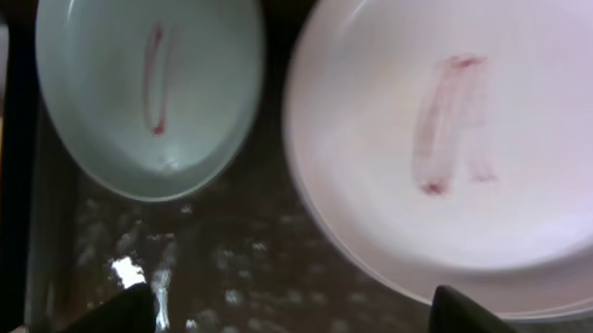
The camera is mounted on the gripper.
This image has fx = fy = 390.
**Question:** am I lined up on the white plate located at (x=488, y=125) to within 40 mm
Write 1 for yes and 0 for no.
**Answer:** 0

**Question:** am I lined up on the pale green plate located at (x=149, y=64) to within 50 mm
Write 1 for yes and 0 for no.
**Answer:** 0

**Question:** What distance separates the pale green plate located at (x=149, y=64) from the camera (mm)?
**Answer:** 268

